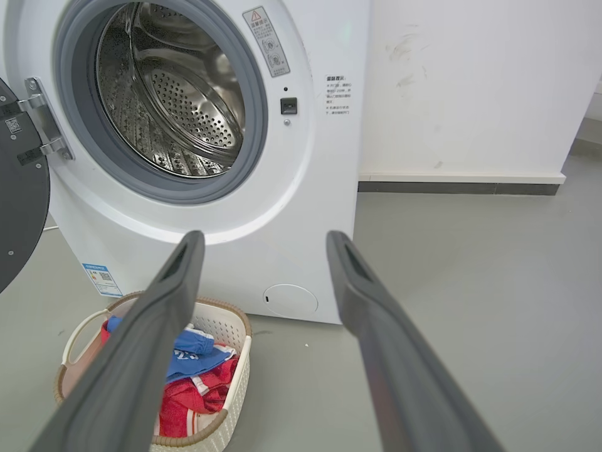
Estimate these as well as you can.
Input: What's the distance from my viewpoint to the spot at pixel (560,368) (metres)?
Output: About 0.630m from the camera.
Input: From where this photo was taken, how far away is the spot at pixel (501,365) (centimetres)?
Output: Maybe 63.8cm.
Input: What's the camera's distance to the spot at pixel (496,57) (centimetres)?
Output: That's 86.0cm.
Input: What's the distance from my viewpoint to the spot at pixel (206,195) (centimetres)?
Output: Maybe 52.4cm.
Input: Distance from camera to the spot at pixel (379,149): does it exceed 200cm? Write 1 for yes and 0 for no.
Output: 0
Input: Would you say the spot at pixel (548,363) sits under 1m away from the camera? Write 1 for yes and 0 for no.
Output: 1
